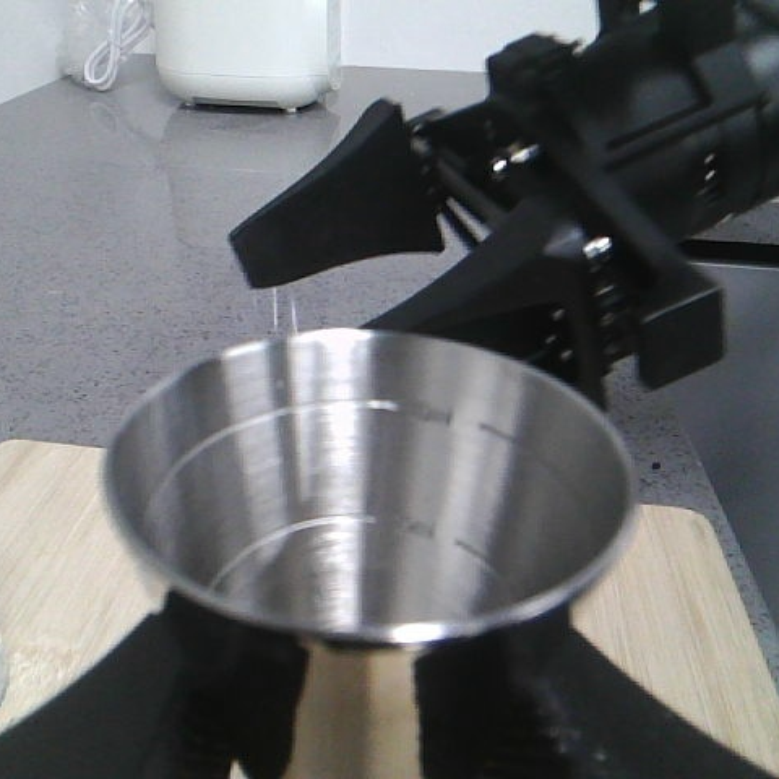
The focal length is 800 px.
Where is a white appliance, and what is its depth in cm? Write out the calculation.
Location: (247, 49)
Edge pixels: (156, 55), (340, 55)
Apparent size = 340 - 156 = 184 px
Physical size ~ 21.2 cm
Distance from the camera = focal length * physical size / apparent size = 800 * 21.2 / 184 = 92.2 cm
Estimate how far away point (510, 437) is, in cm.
12.0
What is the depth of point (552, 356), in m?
0.20
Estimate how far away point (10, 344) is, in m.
0.44
